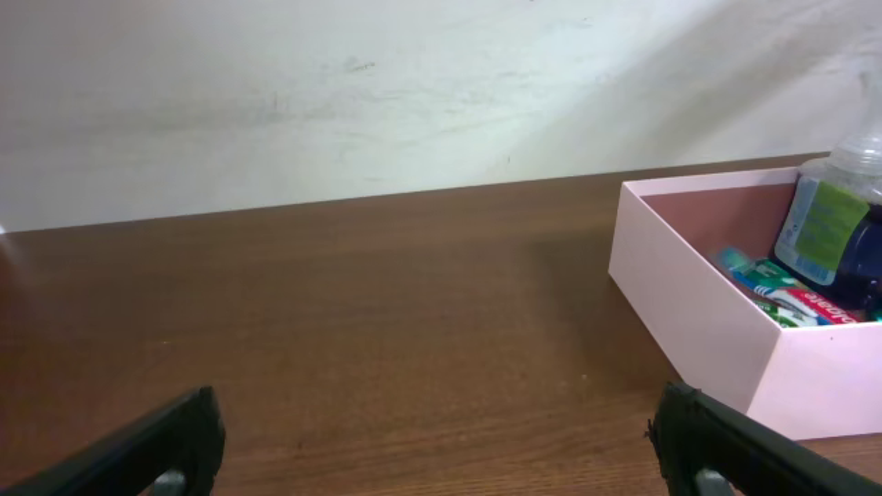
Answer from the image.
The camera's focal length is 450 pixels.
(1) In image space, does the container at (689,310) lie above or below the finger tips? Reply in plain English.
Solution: The container at (689,310) appears above the finger tips in the photo.
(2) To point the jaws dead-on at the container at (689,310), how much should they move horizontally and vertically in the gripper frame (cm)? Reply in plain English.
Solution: To line the gripper up with the container at (689,310) in its own frame, it should move 16 cm right and 9 cm down.
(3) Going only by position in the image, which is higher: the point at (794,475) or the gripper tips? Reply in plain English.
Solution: The gripper tips are higher in the image.
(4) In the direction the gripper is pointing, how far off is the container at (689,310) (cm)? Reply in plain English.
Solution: To be level with the container at (689,310), the gripper must still advance 18 cm.
